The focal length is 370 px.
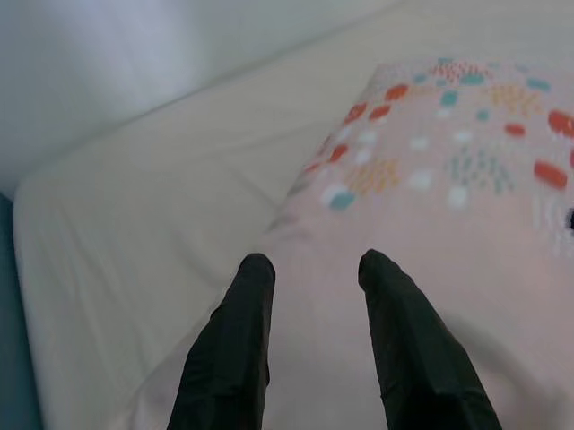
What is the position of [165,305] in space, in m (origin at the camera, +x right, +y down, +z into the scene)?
(-0.161, 0.116, 0.470)

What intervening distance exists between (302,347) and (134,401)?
0.539 ft

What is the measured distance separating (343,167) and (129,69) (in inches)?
23.55

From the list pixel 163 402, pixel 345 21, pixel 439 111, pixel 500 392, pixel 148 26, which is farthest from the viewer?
pixel 345 21

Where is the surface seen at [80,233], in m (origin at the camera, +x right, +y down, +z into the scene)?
(-0.336, 0.028, 0.578)

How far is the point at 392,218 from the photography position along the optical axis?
310 millimetres

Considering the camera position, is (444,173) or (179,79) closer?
(444,173)

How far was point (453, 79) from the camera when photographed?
0.420m

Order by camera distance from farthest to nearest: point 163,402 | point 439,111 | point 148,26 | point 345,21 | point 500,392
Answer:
1. point 345,21
2. point 148,26
3. point 439,111
4. point 163,402
5. point 500,392

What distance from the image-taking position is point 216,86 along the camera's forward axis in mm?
850

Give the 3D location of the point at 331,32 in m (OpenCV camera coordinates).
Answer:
(0.107, -0.472, 0.929)

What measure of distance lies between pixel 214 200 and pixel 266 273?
505 mm

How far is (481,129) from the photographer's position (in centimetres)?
35.9

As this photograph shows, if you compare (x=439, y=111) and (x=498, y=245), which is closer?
(x=498, y=245)

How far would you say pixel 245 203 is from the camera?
1.863ft

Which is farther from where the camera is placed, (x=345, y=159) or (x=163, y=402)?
(x=345, y=159)

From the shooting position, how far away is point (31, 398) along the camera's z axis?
0.412m

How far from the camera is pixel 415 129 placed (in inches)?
14.99

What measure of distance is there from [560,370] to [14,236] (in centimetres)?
72.9

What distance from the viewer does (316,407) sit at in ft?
0.809

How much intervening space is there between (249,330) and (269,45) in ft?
2.991

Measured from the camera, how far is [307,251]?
1.025ft

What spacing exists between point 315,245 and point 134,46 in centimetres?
65.2
